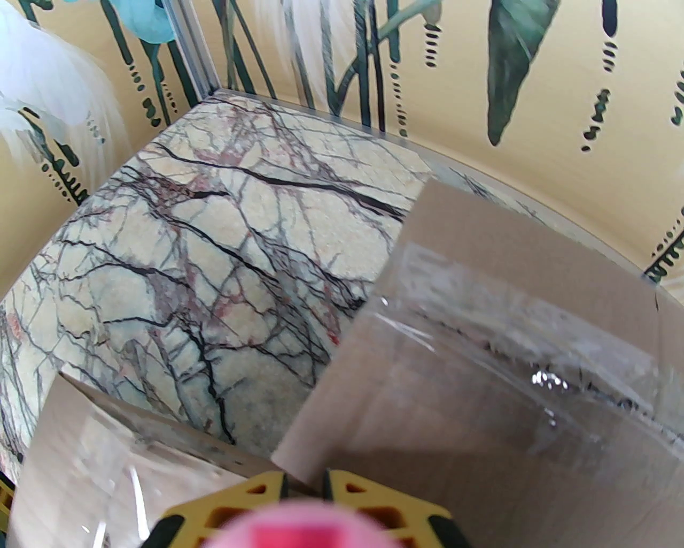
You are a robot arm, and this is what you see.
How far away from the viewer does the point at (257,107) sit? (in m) 0.503
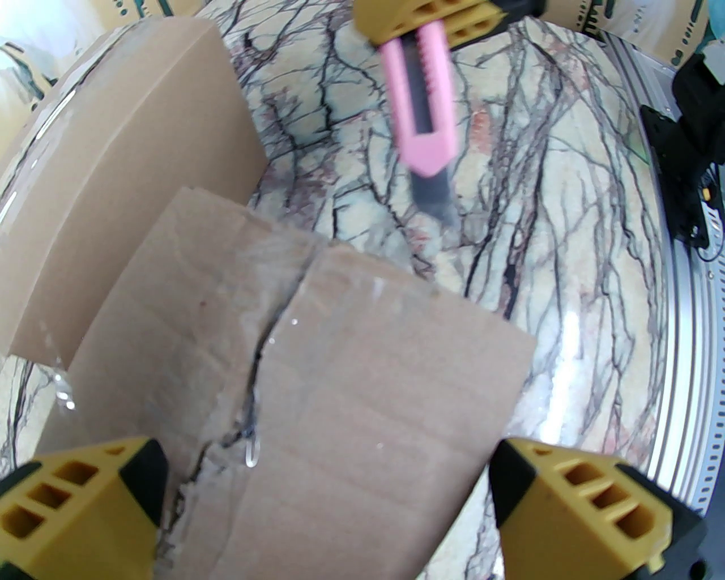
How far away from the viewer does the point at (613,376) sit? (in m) 0.219
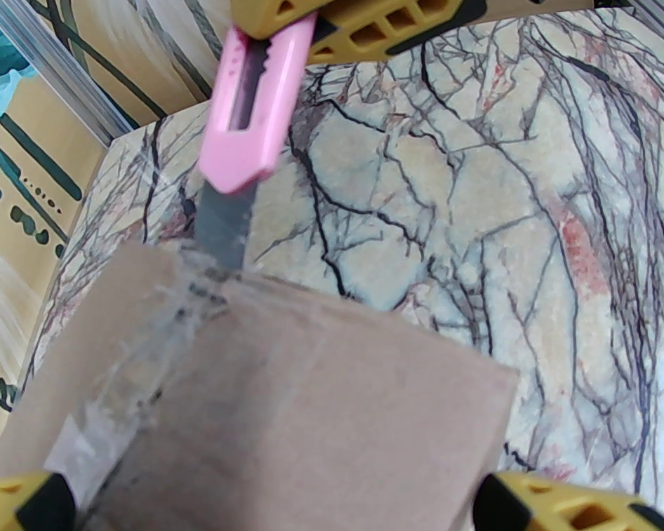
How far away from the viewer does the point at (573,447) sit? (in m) 0.207
